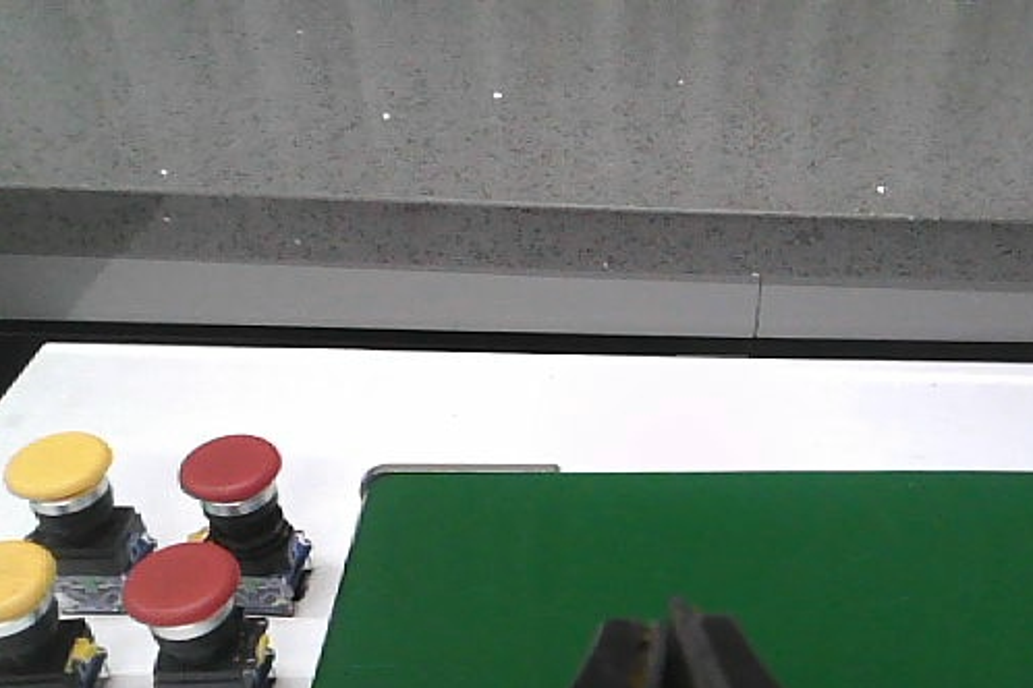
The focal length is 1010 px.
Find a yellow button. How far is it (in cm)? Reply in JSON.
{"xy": [59, 467], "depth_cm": 39.9}
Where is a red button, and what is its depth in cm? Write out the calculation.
Location: (229, 467)
Edge pixels: (181, 469), (278, 469)
Size in pixels = 278 - 181 = 97 px
True size: about 3.7 cm
Depth = focal length * true size / size in pixels = 1010 * 3.7 / 97 = 38.5 cm
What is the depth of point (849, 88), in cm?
68.6
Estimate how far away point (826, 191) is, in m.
0.562
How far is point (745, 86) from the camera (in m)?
0.684
